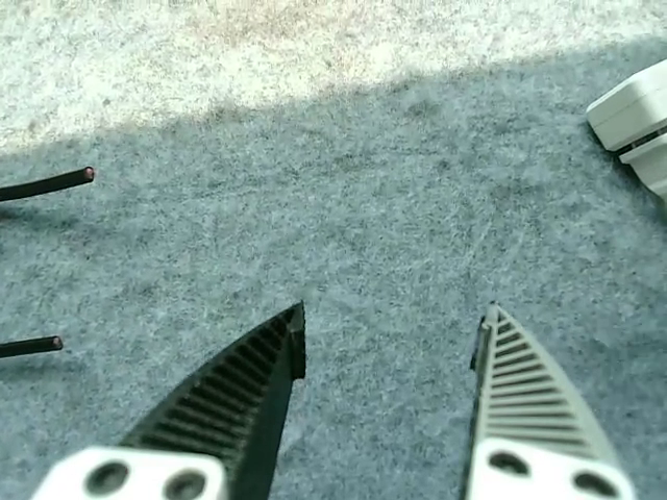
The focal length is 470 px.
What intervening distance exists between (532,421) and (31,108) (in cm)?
21.9

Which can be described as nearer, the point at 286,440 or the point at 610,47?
the point at 286,440

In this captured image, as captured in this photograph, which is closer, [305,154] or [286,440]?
[286,440]

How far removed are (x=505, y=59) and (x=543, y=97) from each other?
23 mm

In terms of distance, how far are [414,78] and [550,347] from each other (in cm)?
12.1

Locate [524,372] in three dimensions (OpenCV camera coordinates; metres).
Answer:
(0.040, 0.026, 0.100)

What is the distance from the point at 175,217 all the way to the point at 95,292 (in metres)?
0.041

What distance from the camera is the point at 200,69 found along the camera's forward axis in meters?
0.203

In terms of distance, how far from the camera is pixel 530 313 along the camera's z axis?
17.7cm

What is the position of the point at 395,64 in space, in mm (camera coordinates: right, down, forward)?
(26, -80, 201)

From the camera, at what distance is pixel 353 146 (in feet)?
0.633

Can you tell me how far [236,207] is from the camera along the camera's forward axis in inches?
7.41

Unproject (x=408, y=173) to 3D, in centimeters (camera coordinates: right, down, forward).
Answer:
(3.0, -3.1, 19.0)

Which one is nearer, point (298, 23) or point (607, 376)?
point (607, 376)

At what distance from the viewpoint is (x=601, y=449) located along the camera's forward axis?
7.9cm

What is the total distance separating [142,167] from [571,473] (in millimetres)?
180

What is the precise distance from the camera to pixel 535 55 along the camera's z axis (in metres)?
0.201

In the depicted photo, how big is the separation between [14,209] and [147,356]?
83 mm

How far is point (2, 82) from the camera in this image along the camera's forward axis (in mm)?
203

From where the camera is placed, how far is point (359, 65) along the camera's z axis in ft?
0.662

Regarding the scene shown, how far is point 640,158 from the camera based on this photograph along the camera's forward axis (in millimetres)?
179
